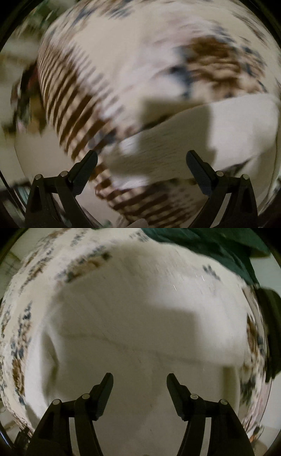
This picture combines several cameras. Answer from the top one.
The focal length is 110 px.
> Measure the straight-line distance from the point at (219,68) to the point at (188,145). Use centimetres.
Around 14.2 cm.
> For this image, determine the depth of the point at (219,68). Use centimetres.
Around 14.0 cm.
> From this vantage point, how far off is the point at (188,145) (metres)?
Around 0.140 m.
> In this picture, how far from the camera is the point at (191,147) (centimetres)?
Around 14.0 cm.
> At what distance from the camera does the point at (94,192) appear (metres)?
Around 0.151 m.
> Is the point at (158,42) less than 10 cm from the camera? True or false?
False.
